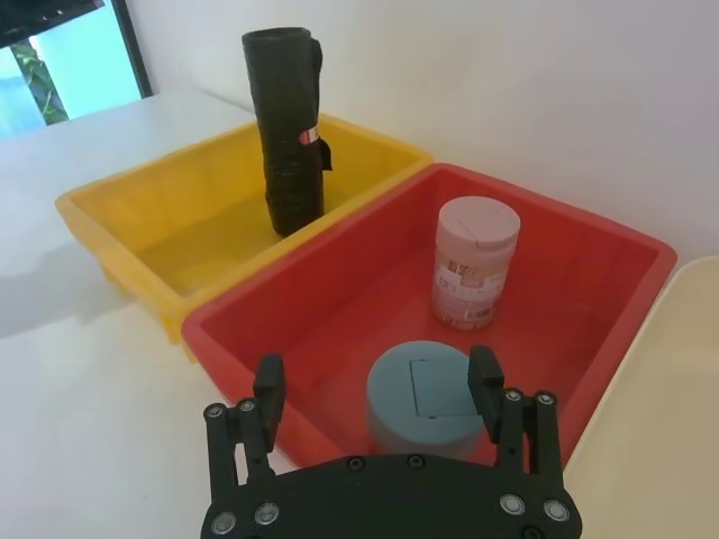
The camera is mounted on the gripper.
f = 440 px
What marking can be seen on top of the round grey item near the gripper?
It has a dark, thin-lined square outline on its top.

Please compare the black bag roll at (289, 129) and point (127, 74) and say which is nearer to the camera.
The black bag roll at (289, 129).

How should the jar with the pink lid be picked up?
Grip it gently around its sides and lift it straight up, keeping it upright.

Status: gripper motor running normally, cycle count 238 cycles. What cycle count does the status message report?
238 cycles

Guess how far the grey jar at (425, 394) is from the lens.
0.175 m.

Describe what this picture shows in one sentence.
A black two-fingered gripper is over a red bin holding a grey-lidded container and a pink-lidded jar, beside a yellow bin with a black roll standing in it and a cream bin at the right edge.

